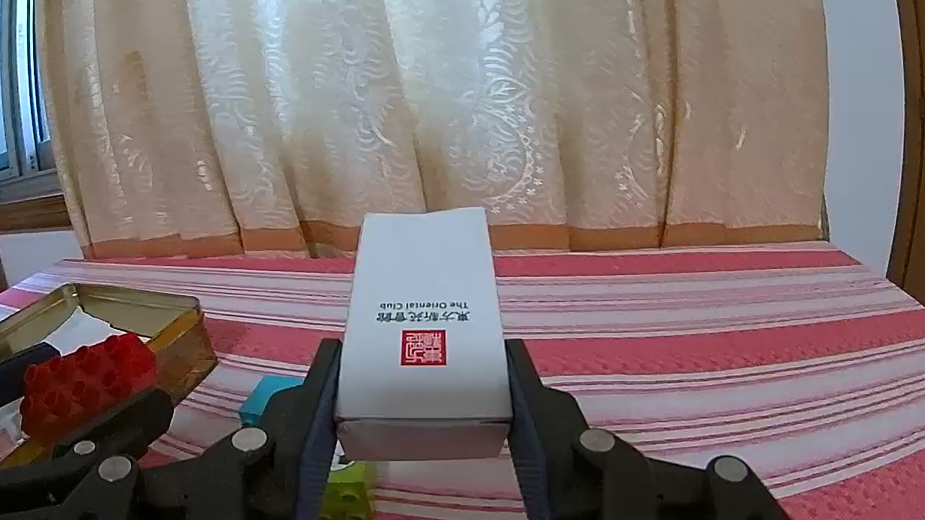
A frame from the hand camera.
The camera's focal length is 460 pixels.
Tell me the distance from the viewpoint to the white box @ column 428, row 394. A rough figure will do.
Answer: approx. 10 cm
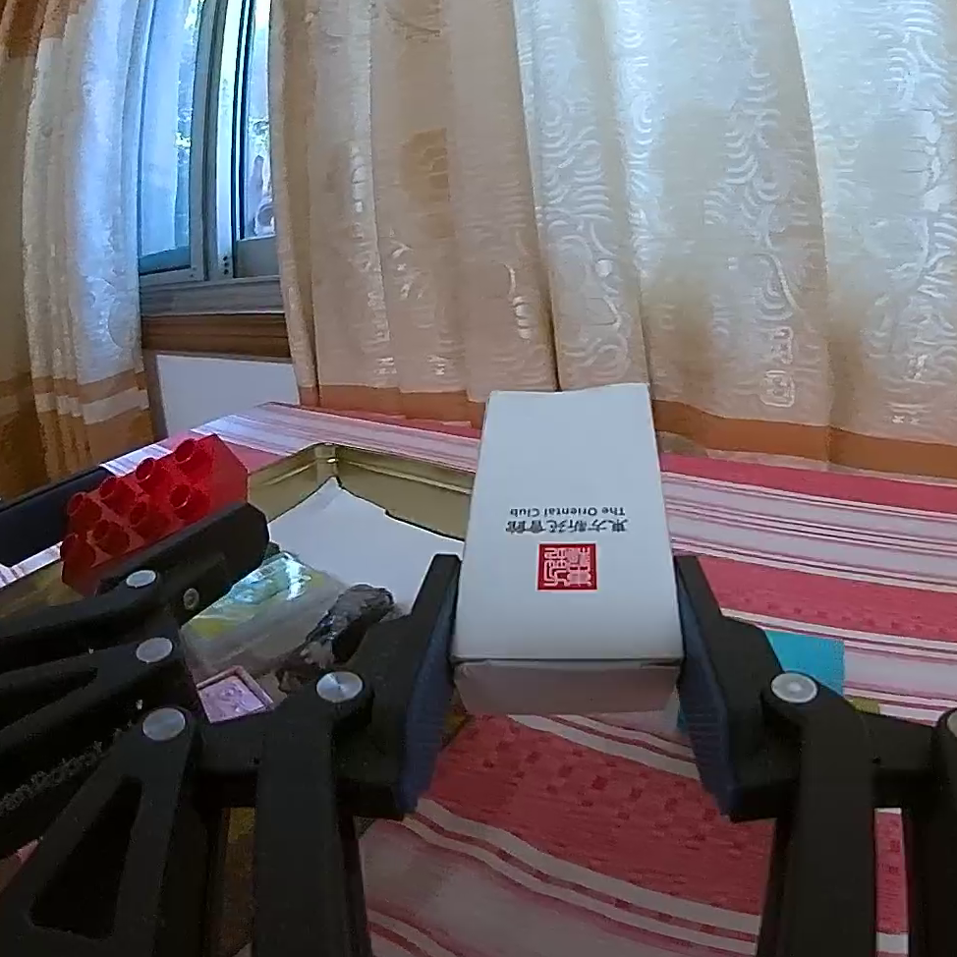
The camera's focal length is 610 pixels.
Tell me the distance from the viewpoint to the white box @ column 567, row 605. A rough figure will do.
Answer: approx. 10 cm
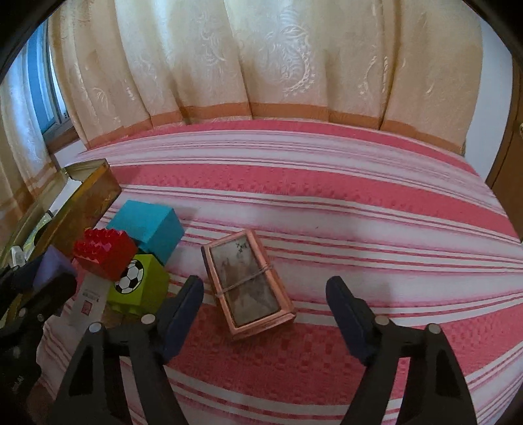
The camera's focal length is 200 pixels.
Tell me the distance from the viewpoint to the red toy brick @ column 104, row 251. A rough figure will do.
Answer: approx. 10 cm
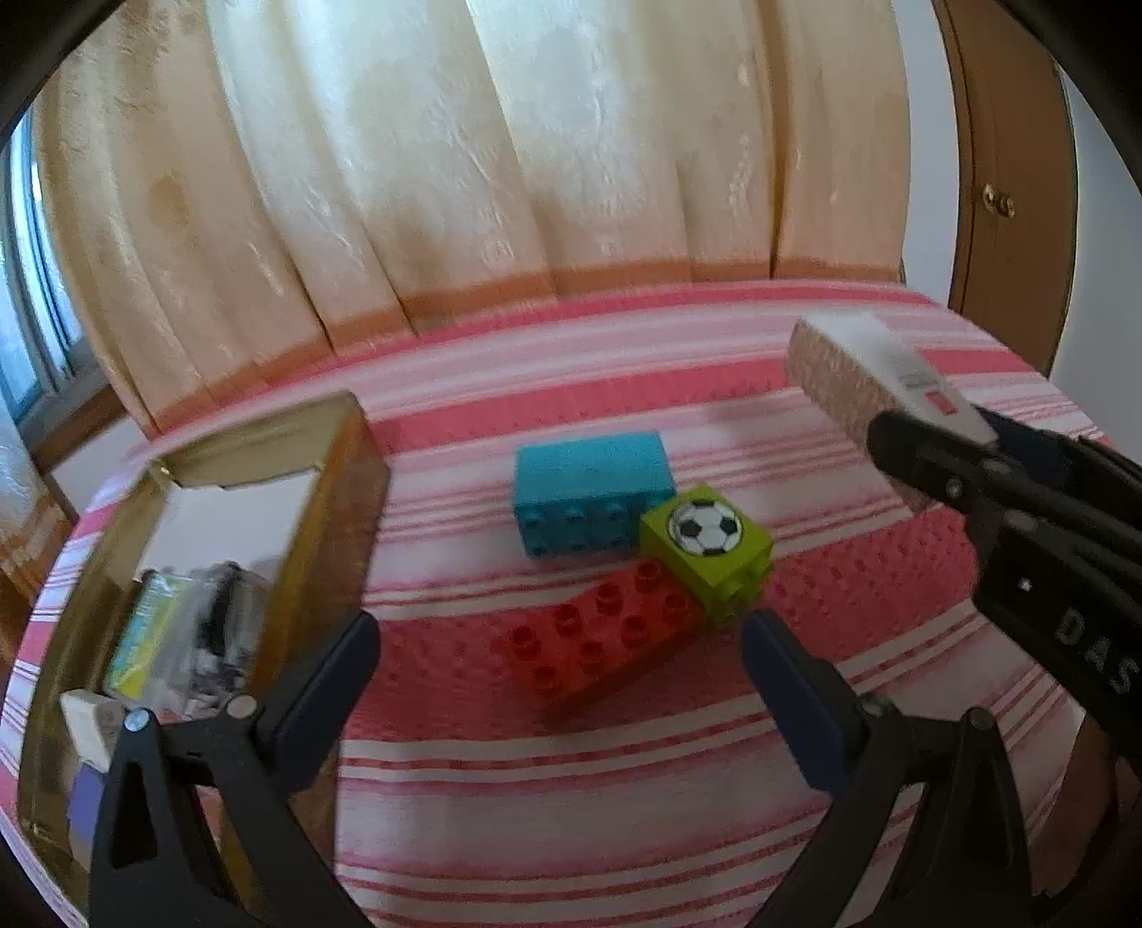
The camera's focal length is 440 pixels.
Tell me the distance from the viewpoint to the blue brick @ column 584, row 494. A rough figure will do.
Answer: approx. 16 cm
